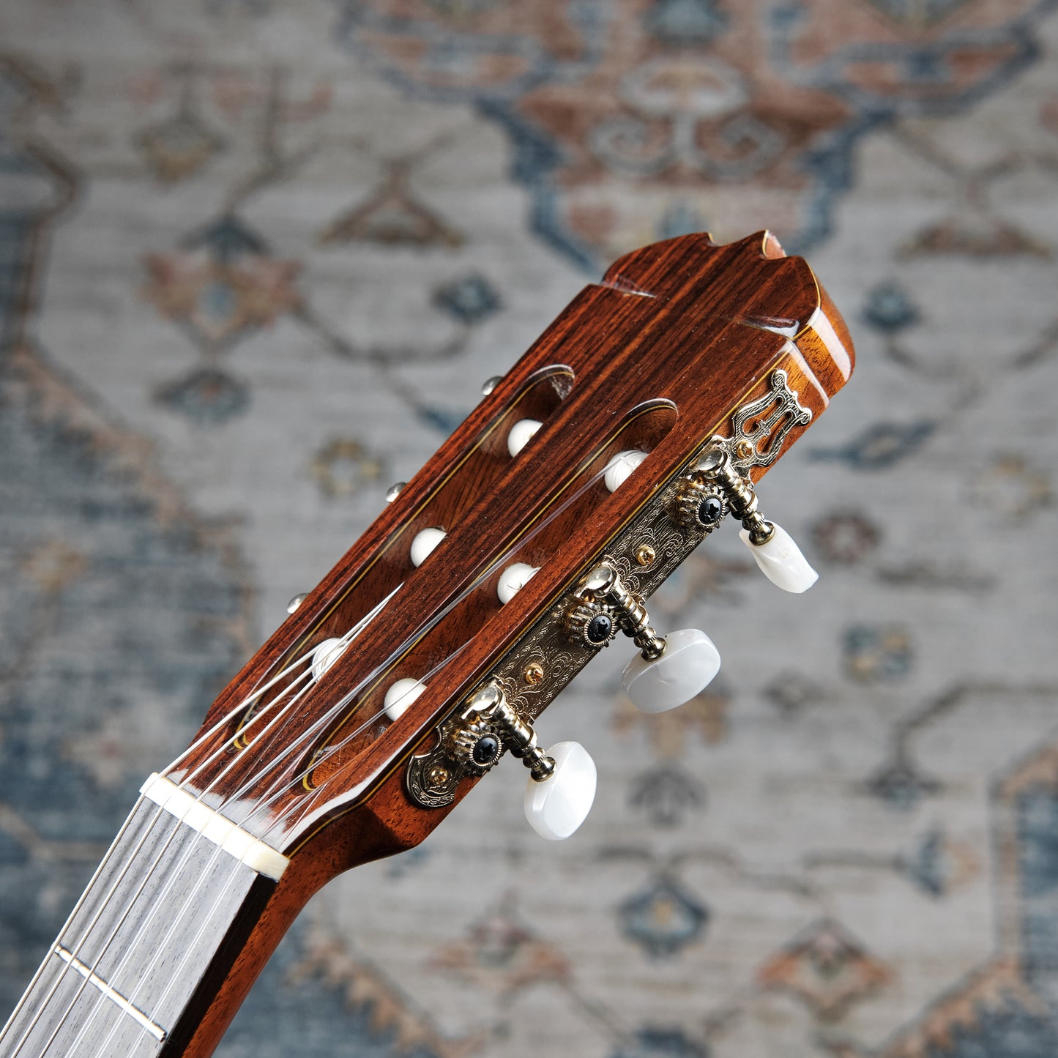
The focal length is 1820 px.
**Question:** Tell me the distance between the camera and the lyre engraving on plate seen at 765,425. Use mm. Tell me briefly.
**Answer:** Roughly 404 millimeters from the viewpoint.

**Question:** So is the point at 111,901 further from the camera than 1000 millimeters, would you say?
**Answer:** no

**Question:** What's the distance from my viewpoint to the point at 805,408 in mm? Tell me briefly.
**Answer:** Maybe 408 millimeters.

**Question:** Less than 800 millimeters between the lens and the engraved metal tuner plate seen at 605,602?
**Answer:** yes

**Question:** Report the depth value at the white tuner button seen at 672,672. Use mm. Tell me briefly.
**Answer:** 411 millimeters, roughly.

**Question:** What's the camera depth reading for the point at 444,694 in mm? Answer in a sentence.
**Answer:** The depth is 388 millimeters.

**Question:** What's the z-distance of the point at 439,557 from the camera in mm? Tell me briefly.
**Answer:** About 418 millimeters.

